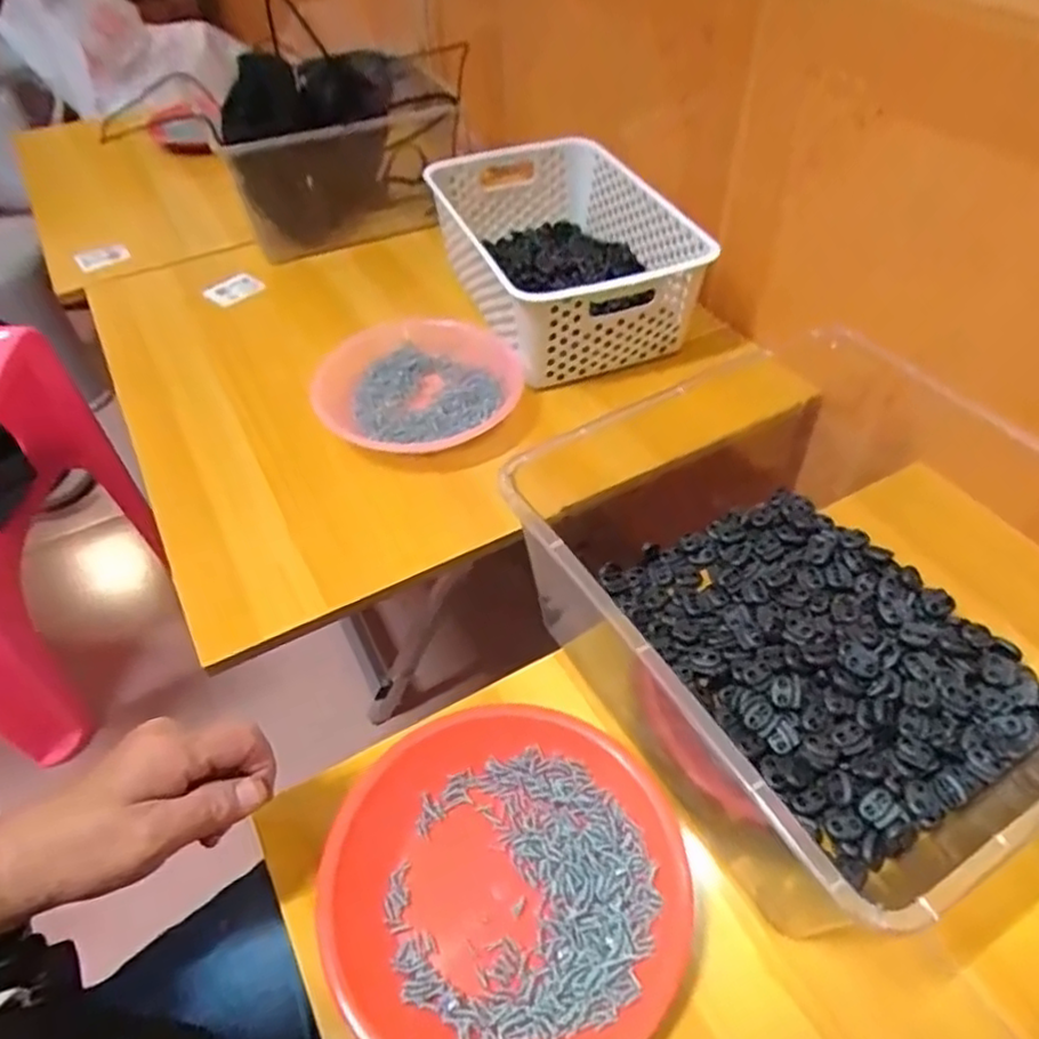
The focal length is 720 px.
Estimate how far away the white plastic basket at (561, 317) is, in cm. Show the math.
Edges: (475, 306), (710, 236)
Real size ≈ 26.3 cm
Apparent size = √((710 − 475)² + (306 − 236)²) = 245 px
Depth = focal length × real size ÷ apparent size = 720 × 26.3 ÷ 245 = 77.3 cm
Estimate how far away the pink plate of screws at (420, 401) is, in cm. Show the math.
Edges: (309, 387), (524, 385)
Real size ≈ 20.3 cm
Apparent size = √((524 − 309)² + (387 − 385)²) = 215 px
Depth = focal length × real size ÷ apparent size = 720 × 20.3 ÷ 215 = 68.0 cm
